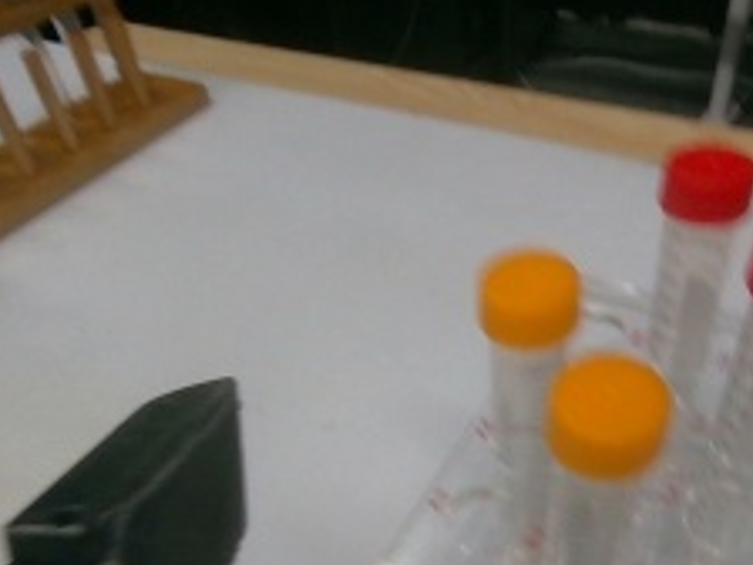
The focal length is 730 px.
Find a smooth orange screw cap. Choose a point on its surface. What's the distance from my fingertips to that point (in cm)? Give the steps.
Where the fingertips would meet: at (503, 439), depth ~ 11.2 cm
Smooth orange screw cap: at (606, 425), depth ~ 11.8 cm
Ahead = object depth - fingertip depth = 11.8 - 11.2 = 0.6 cm
Right of the fingertips ~ 1.7 cm
Down from the fingertips ~ -0.2 cm
Total distance = sqrt(ahead**2 + right**2 + down**2) = sqrt(0.6**2 + 1.7**2 + (-0.2)**2) = 1.8 cm
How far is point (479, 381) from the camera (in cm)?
29.8
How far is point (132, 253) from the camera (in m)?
0.38
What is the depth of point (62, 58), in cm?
58.4
